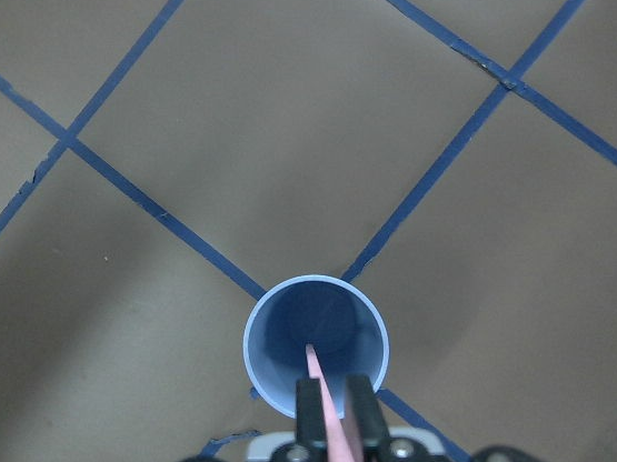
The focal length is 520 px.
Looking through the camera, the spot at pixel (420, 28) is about 38.8 centimetres away.
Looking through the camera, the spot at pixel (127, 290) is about 39.6 centimetres away.
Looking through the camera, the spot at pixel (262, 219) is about 39.1 centimetres away.
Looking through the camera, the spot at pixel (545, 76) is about 38.1 centimetres away.
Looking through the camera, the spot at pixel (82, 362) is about 39.7 centimetres away.
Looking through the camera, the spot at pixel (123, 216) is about 39.8 centimetres away.
